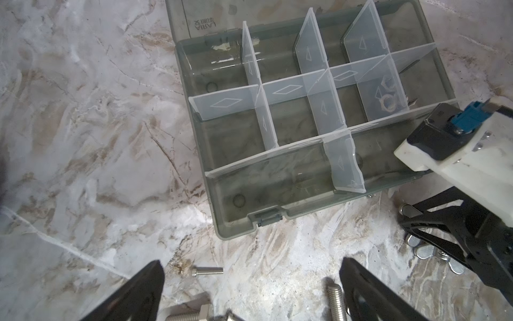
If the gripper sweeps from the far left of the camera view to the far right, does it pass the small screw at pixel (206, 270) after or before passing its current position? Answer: before
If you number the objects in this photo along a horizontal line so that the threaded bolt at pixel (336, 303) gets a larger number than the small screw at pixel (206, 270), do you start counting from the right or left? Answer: left
